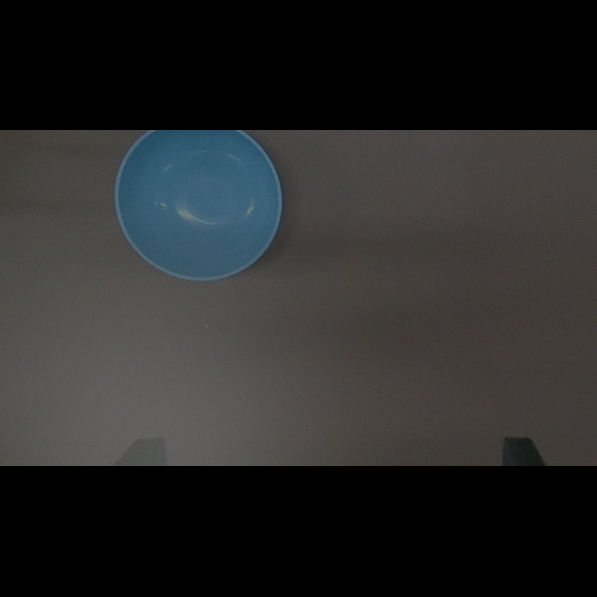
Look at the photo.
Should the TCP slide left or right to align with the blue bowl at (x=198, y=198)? left
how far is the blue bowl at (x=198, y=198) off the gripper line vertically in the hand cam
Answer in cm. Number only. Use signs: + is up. 6.5
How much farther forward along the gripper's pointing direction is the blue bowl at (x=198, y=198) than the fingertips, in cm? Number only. 34.6
